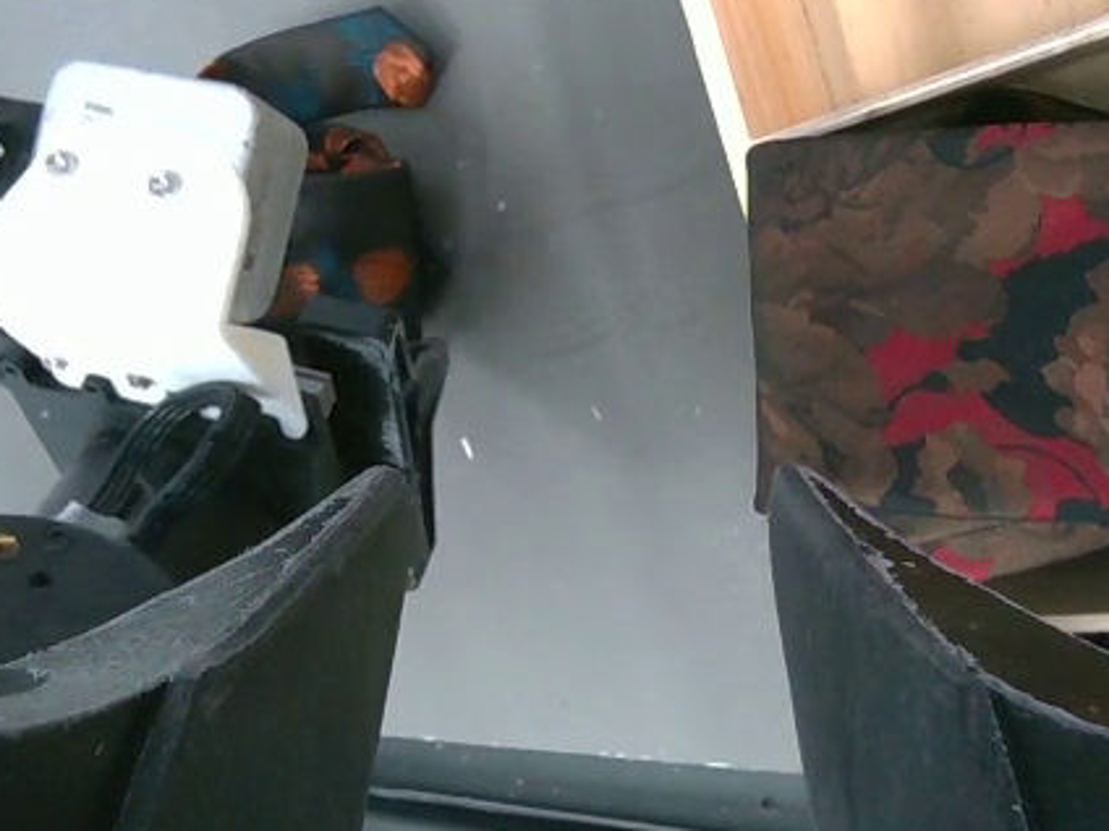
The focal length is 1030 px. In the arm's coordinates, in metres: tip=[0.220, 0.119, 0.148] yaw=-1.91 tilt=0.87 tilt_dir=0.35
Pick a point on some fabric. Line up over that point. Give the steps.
Fabric: at (1057, 335)
Going straight down, the gripper lands at: (765, 397)
Offset right in the picture ≈ 0.047 m
Offset up in the picture ≈ 0.017 m
Picture right, in the arm's axes = (cos(yaw), sin(yaw)) = (cos(-1.91), sin(-1.91)) = (-0.333, -0.943)
Picture up, in the arm's axes = (-sin(yaw), cos(yaw)) = (0.943, -0.333)
Move = offset right · picture right + offset up · picture up = 0.047 · (-0.333, -0.943) + 0.017 · (0.943, -0.333) = (0.000, -0.050) m
Goal = tip + move = (0.220, 0.119) + (0.000, -0.050) = (0.220, 0.069) m
Length of the move = √(0.000² + (-0.050)²) = 0.050 m
Lined up to begin with (within 0.02 m)? 0.050 ≥ 0.02, so no
